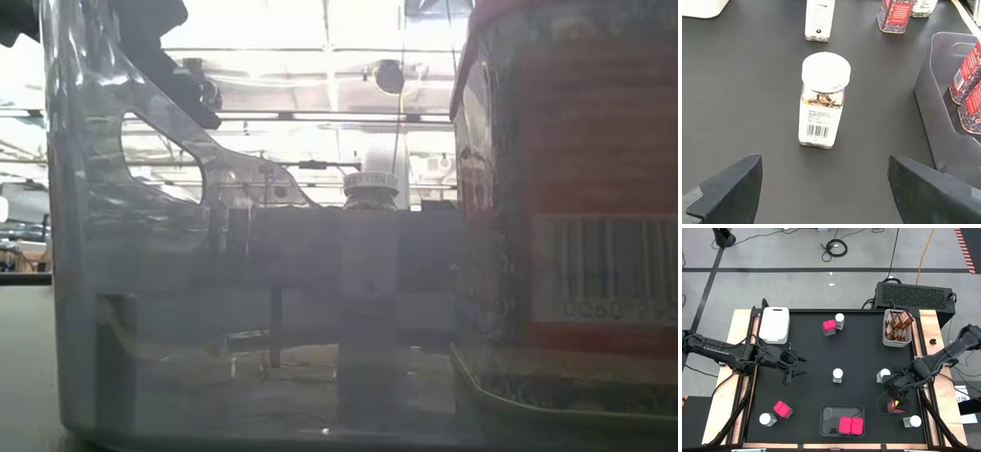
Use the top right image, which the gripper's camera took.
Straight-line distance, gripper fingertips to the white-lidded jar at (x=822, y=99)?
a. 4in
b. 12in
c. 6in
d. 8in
c. 6in

